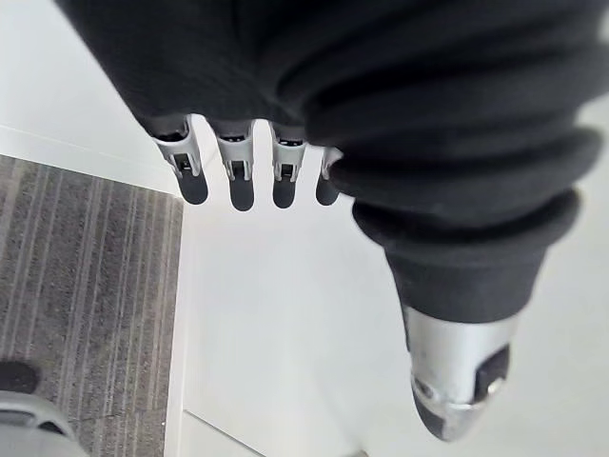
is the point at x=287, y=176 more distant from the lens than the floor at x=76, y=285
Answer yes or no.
no
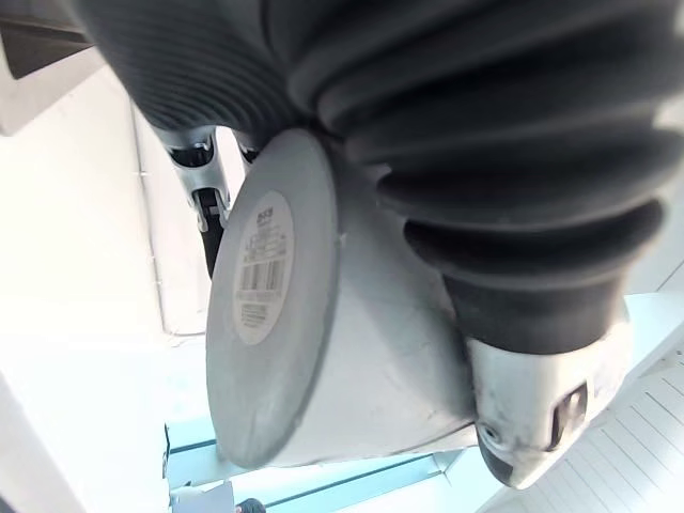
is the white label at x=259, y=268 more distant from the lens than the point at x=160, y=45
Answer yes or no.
yes
